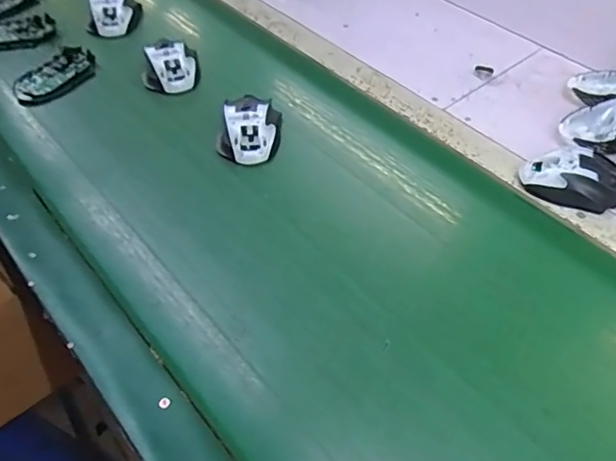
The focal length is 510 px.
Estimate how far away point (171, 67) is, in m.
0.69
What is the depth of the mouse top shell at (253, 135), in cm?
62.0
